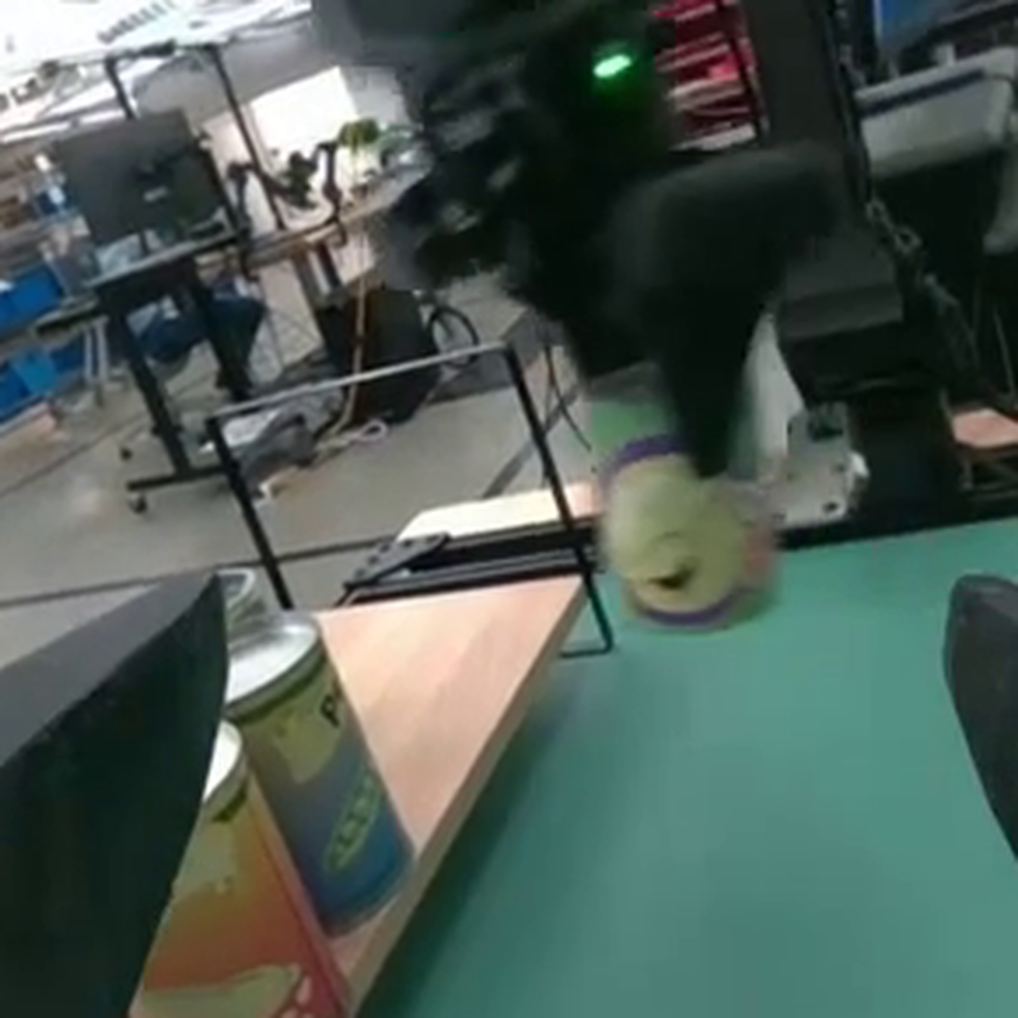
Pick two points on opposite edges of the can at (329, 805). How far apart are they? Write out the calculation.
Physical span ≈ 10.5 cm
Endpoints: (258, 634), (373, 908)
Span in pixels = √((373 − 258)² + (908 − 634)²) = 297 px
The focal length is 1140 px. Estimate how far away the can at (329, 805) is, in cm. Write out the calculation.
Depth = focal length × physical span ÷ span in pixels = 1140 × 10.5 ÷ 297 = 40.3 cm
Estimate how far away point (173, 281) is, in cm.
409.9
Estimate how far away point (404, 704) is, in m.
0.535
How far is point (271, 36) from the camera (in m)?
5.138
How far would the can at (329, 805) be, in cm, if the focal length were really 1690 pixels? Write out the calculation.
Depth = focal length × physical span ÷ span in pixels = 1690 × 10.5 ÷ 297 = 59.7 cm
